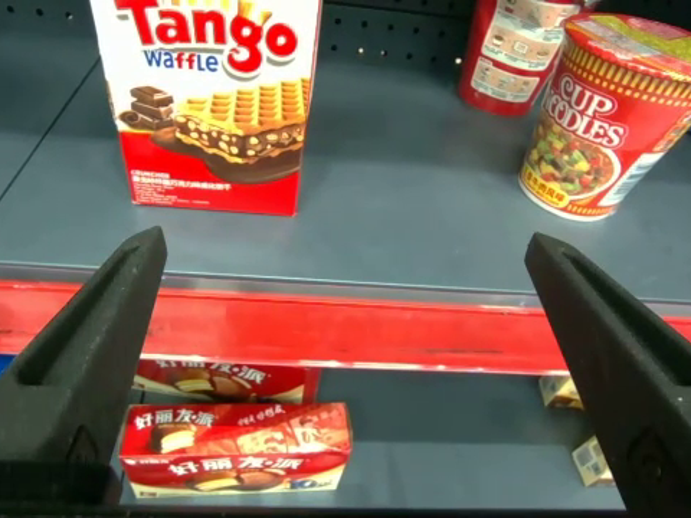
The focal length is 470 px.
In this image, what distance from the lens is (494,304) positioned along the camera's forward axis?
0.897 feet

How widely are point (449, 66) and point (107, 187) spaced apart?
0.388 meters

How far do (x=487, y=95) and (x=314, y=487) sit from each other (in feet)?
1.657

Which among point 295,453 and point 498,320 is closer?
point 498,320

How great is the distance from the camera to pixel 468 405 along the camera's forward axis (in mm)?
754

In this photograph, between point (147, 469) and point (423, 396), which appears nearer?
point (147, 469)

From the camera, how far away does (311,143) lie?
1.188 feet

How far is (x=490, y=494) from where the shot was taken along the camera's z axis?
26.59 inches

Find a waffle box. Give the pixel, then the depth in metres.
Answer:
(208, 101), 0.242 metres

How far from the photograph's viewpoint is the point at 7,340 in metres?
0.237

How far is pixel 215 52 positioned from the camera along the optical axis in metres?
0.227

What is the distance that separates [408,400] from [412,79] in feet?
1.568

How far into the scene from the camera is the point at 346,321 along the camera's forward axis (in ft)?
0.861

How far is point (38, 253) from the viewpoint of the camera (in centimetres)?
24.0

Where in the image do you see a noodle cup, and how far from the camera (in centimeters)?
(628, 108), 27.4 centimeters

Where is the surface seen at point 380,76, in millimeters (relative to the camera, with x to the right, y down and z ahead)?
(35, -183, 474)

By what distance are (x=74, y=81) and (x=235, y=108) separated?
221 millimetres

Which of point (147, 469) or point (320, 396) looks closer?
point (147, 469)

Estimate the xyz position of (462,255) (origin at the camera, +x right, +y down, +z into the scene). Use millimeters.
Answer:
(71, -2, 293)
